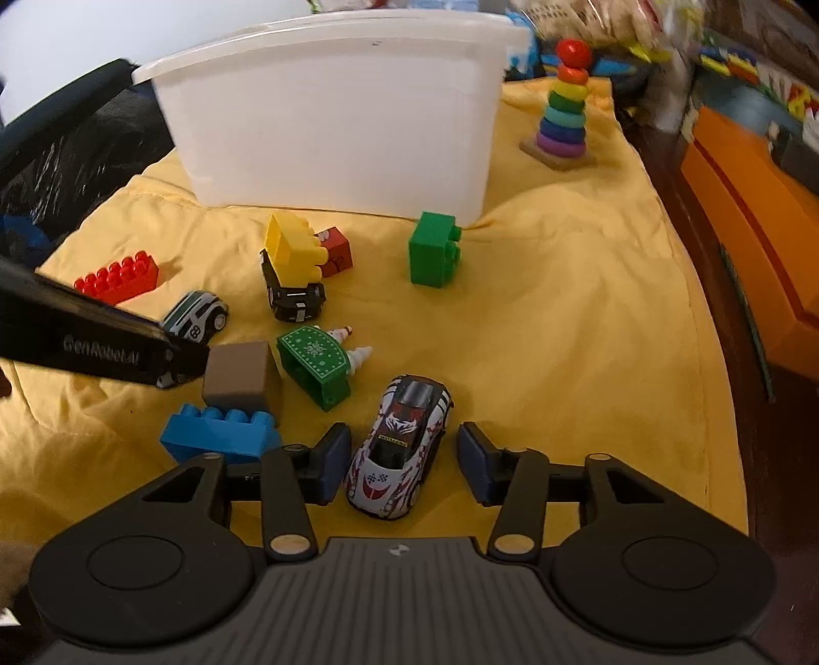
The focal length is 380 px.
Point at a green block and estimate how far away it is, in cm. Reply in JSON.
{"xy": [434, 248], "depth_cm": 19.9}
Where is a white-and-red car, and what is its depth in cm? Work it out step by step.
Location: (399, 445)
Edge pixels: (369, 433), (433, 462)
Size in the image = √((433 − 369)² + (462 − 433)²) = 70 px
Actual size ≈ 2.8 cm
Distance = focal length × actual size ÷ size in the image = 380 × 2.8 ÷ 70 = 15.2 cm
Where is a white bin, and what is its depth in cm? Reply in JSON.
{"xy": [332, 112], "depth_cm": 19.7}
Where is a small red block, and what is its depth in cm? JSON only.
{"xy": [335, 250], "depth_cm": 22.0}
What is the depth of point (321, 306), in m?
0.203
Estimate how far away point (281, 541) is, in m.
0.057
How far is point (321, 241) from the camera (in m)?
0.221
